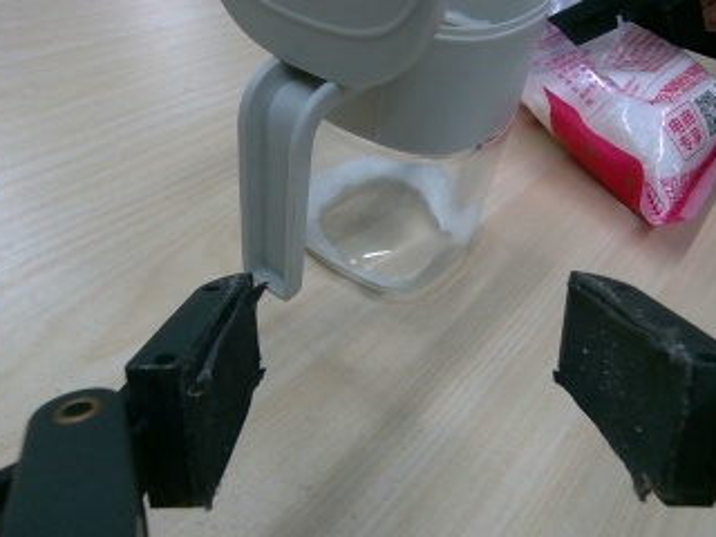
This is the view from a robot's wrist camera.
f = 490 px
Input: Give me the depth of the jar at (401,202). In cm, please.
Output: ~23.6 centimetres.
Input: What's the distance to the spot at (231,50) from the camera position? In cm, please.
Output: ~34.2 centimetres.
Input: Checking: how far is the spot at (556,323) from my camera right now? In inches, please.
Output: ~7.5 inches.
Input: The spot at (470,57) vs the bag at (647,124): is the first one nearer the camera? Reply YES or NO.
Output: YES.
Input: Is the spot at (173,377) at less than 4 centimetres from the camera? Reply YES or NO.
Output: NO.
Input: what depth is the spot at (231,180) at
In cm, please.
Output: ~23.9 centimetres.
